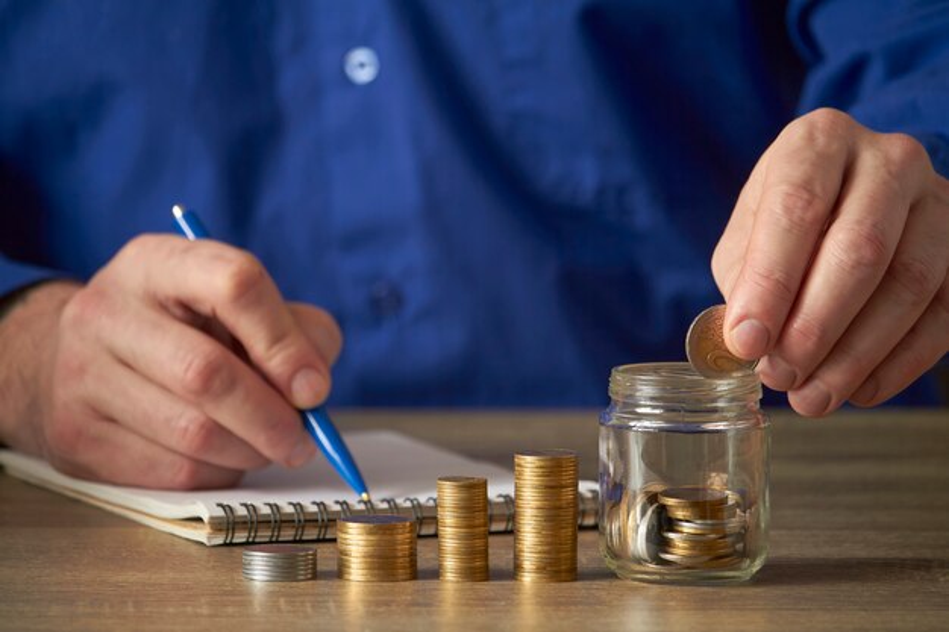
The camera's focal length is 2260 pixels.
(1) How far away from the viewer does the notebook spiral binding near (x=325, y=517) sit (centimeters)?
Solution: approx. 80.0 centimeters
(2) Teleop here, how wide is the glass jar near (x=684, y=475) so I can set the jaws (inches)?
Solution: approx. 2.1 inches
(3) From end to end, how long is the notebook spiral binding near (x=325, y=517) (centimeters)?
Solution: approx. 13.2 centimeters
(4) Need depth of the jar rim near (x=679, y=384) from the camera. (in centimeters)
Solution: approx. 72.8 centimeters
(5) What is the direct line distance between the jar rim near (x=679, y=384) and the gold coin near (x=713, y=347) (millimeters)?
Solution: approx. 17 millimeters
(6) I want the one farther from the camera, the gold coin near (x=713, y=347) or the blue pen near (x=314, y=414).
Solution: the blue pen
